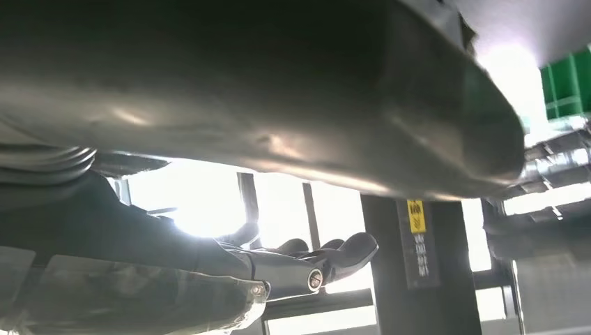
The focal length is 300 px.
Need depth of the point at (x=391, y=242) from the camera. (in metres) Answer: Around 0.396 m.
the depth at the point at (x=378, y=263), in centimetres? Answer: 39.7 cm from the camera.
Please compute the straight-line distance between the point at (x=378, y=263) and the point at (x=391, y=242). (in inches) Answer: Approximately 1.3 in.
